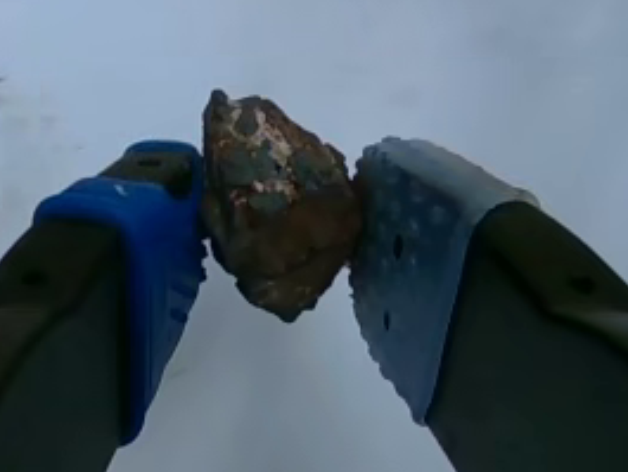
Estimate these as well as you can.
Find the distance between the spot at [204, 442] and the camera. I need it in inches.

Maybe 6.4 inches.

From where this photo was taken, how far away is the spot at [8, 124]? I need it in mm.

Around 142 millimeters.

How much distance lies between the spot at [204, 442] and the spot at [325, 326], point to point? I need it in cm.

The distance is about 2.9 centimeters.

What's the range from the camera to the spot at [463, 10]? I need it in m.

0.158 meters, roughly.

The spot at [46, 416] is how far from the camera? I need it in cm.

Roughly 9.4 centimeters.

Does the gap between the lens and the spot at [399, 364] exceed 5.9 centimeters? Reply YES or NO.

YES

